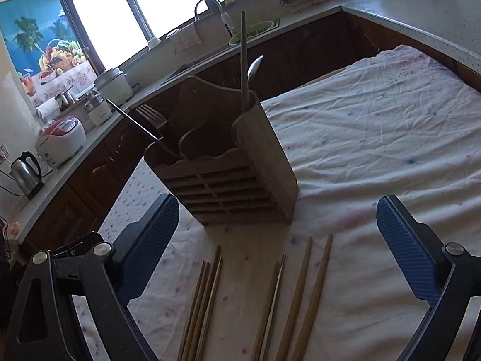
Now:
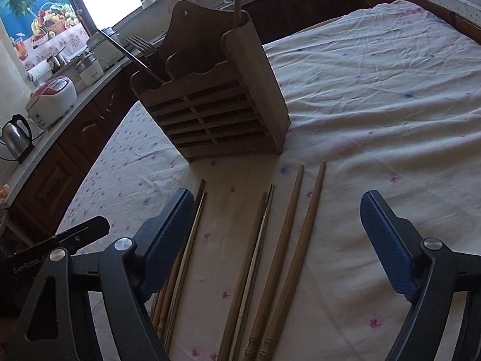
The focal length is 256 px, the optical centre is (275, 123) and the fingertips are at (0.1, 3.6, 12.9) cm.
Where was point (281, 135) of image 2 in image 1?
[290, 205]
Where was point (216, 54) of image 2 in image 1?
[226, 131]
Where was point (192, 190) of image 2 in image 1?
[208, 254]
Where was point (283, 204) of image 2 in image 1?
[294, 273]
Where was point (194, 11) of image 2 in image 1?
[202, 89]
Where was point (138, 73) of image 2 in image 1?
[152, 146]
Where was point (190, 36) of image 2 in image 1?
[200, 113]
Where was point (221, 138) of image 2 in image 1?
[234, 210]
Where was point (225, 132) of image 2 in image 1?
[238, 206]
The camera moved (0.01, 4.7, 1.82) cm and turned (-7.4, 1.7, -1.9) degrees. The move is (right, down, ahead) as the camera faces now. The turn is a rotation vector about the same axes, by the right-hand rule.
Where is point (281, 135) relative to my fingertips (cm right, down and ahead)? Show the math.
In image 1: (290, 205)
Lens distortion: too large to triangulate
Estimated depth: about 28.4 cm
Right of the camera = (x - centre x) * depth / focal length = (281 - 275) * 28.4 / 256 = 0.7 cm
Down from the camera = (y - centre y) * depth / focal length = (135 - 123) * 28.4 / 256 = 1.3 cm
From the fingertips = (right, down, depth) - fingertips = (0.7, 1.3, 28.4) - (0.1, 3.6, 12.9) = (0.6, -2.3, 15.5) cm
If I closed now, would that point be between the fingertips? no
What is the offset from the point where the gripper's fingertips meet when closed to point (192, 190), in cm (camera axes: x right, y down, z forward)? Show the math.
In image 1: (208, 254)
Lens distortion: too large to triangulate
Estimated depth: about 28.5 cm
Right of the camera: about -10.0 cm
Down from the camera: about 7.8 cm
From the fingertips = (right, down, depth) - fingertips = (-10.0, 7.8, 28.5) - (0.1, 3.6, 12.9) = (-10.1, 4.2, 15.6) cm
If I closed now, would that point be between the fingertips? no
